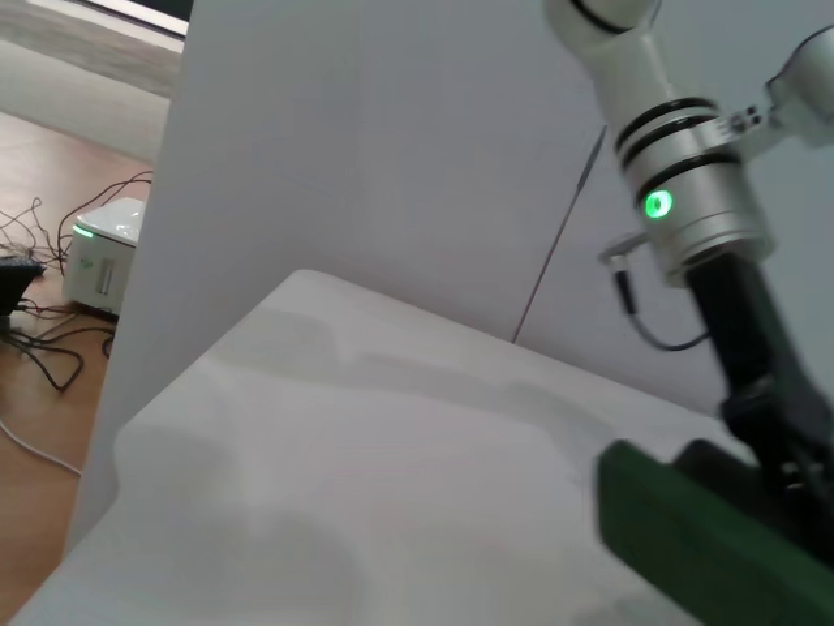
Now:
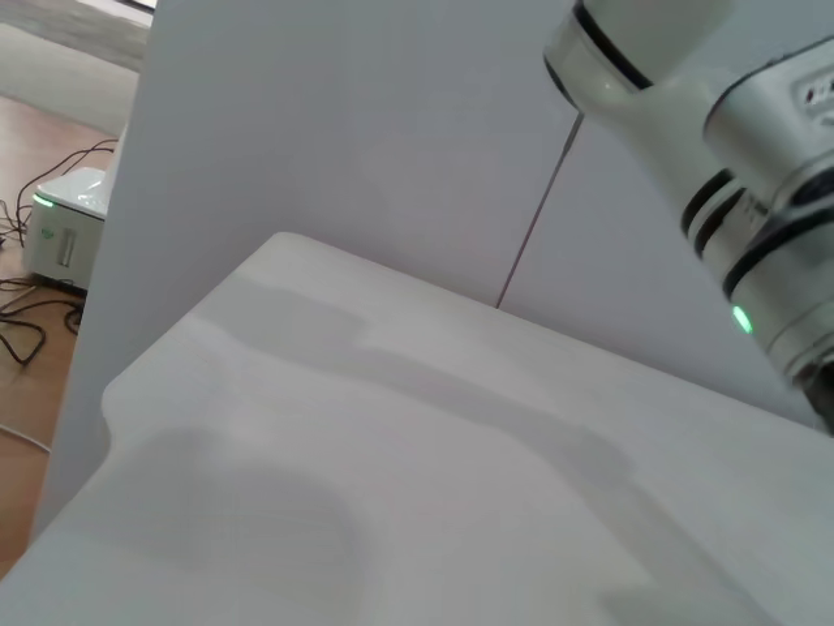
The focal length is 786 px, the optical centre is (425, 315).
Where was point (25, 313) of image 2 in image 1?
[64, 340]
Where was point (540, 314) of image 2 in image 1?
[555, 351]
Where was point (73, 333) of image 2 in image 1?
[107, 359]
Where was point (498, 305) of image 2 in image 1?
[514, 340]
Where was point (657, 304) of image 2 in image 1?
[673, 341]
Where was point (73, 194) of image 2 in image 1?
[112, 225]
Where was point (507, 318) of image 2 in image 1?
[519, 351]
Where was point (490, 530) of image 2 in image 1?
[489, 575]
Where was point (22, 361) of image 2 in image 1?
[60, 387]
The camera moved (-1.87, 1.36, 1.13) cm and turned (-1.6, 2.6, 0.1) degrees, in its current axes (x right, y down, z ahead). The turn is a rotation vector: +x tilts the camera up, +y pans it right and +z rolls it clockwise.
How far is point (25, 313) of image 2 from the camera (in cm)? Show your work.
In image 1: (64, 340)
Lens distortion: small
Without the rotation = (64, 340) rotated by (1.6, -2.6, -0.1) degrees = (20, 319)
Shift in y = 319 − 313 = 6 px, too small to triangulate
Estimated depth ≈ 175.3 cm
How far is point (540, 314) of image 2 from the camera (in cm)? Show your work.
In image 1: (555, 351)
Lens distortion: small
Without the rotation = (555, 351) rotated by (1.6, -2.6, -0.1) degrees = (519, 329)
Shift in x = 519 − 540 = -21 px
Pixels from centre = 519 − 425 = 94 px
Depth = (focal length × move right − pixels from centre × move ahead) ÷ shift = (786 × (-1.87) − 94 × 1.13) ÷ (-21) = (-1469.82 − 106.22) ÷ (-21) = -1576.04 ÷ (-21) = 75.0 cm
